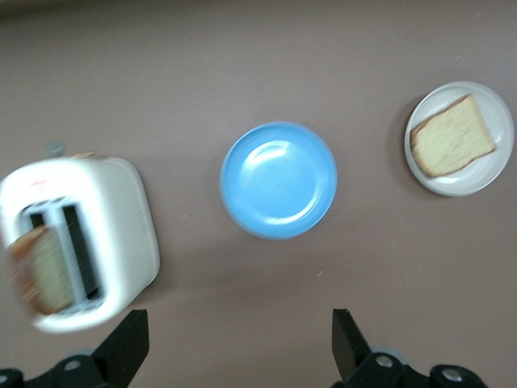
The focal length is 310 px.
What sign is the toaster's horizontal offset from centre if leftward counts as positive, negative or positive?

positive

To move the toaster toward the frame edge it is already nearest, should the wrist yaw right or left?

right

